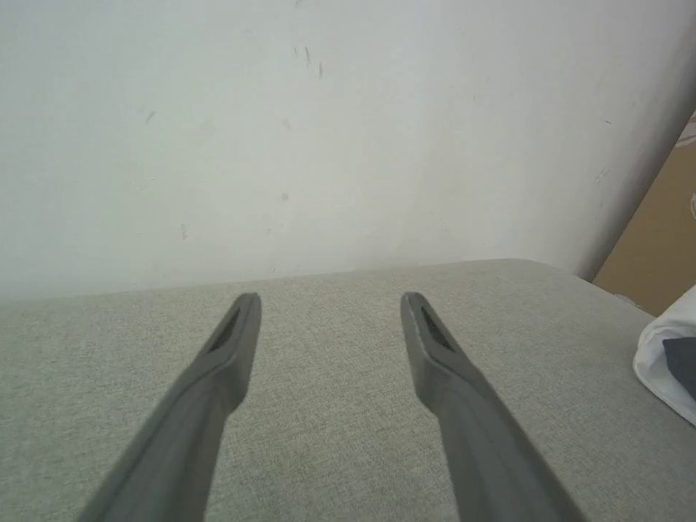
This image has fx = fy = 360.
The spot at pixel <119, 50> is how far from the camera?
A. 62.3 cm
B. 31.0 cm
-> B.
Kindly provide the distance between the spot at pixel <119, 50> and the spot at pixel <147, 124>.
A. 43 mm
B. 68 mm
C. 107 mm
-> B.
